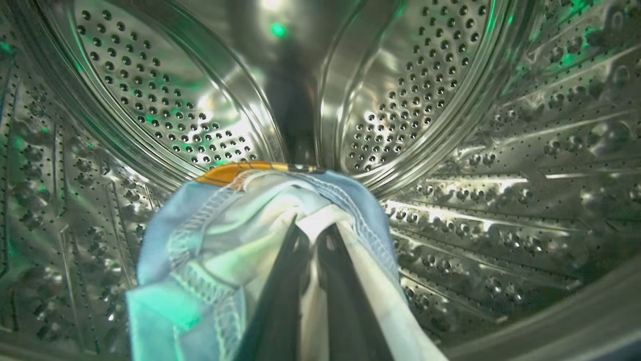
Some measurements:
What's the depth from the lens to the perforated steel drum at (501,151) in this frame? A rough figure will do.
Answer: 275 millimetres
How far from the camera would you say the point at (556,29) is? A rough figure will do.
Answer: 225 millimetres
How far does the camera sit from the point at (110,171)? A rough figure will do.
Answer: 290 millimetres
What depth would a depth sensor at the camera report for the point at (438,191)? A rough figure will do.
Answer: 320 millimetres
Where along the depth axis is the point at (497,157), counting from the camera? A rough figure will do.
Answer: 278 millimetres
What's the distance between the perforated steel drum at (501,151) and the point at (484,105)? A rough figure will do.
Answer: 60 millimetres
